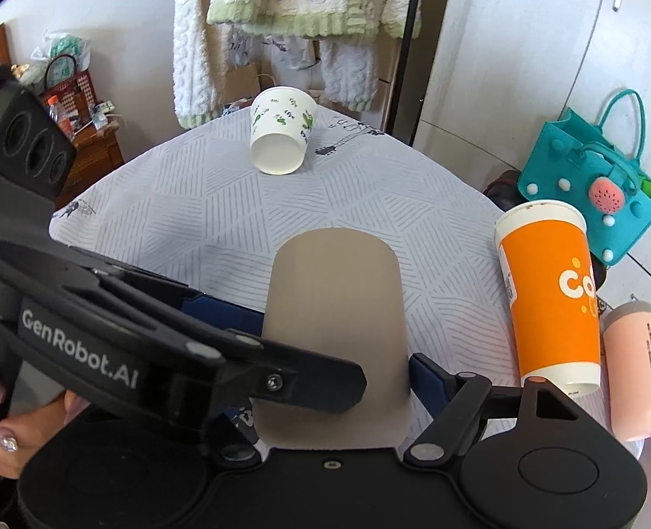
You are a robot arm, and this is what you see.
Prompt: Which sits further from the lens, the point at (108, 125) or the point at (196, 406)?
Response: The more distant is the point at (108, 125).

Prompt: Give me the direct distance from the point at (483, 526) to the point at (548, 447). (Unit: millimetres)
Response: About 25 millimetres, straight-line.

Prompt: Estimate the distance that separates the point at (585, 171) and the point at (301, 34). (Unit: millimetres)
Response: Straight line: 621 millimetres.

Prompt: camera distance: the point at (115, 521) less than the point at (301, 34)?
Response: Yep.

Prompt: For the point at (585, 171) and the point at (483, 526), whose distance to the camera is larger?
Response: It's the point at (585, 171).

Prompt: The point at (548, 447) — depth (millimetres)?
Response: It's roughly 45 millimetres from the lens.

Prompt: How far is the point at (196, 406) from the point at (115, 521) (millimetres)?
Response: I get 32 millimetres.

